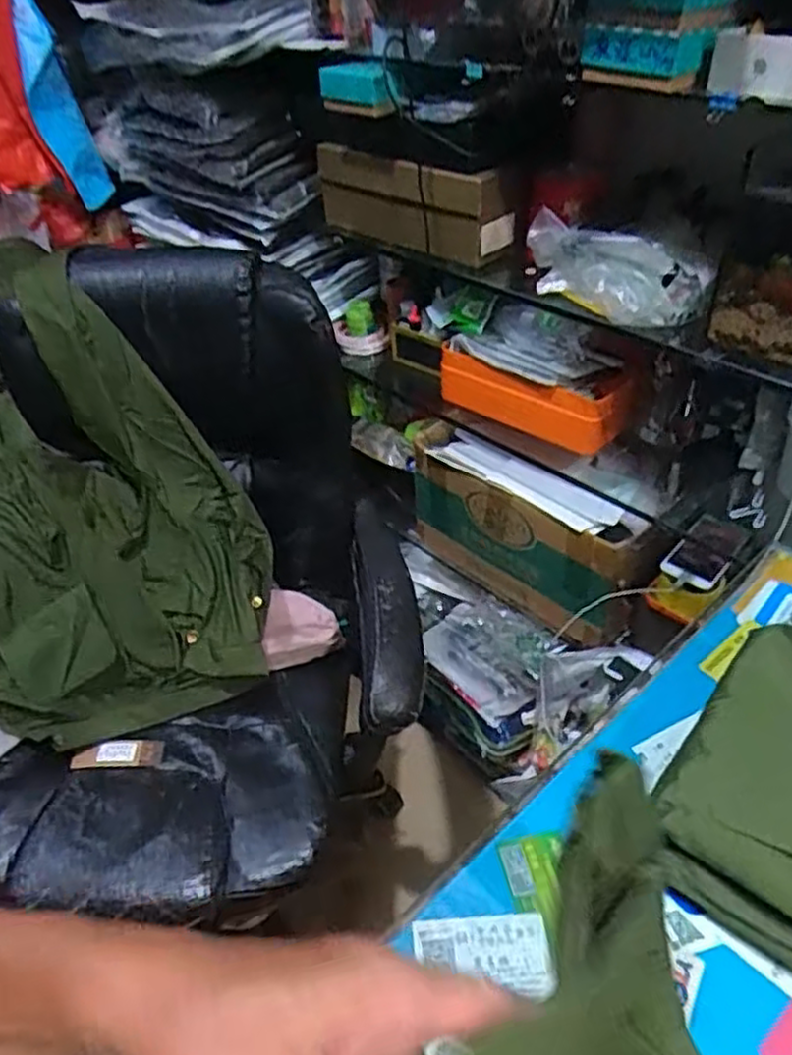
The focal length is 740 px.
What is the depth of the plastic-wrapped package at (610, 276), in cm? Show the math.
Endpoints: (527, 246), (710, 294)
Physical size ≈ 23.2 cm
Apparent size = √((710 − 527)² + (294 − 246)²) = 189 px
Distance from the camera = focal length × physical size / apparent size = 740 × 23.2 / 189 = 90.8 cm
